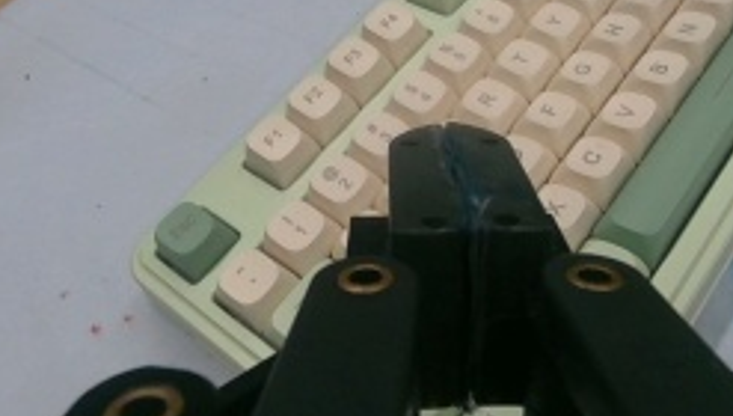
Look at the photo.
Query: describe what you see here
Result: a black gripper with closed jaws is in front of a pale green keyboard with cream and green keys, on a light surface.
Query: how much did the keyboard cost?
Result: can't tell from the photo
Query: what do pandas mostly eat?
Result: mostly bamboo
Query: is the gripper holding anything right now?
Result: no, its jaws look closed with nothing between them.
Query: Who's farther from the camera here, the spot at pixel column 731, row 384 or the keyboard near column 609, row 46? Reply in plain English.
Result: Of the spot at pixel column 731, row 384 and the keyboard near column 609, row 46, the more distant from the viewpoint is the keyboard near column 609, row 46.
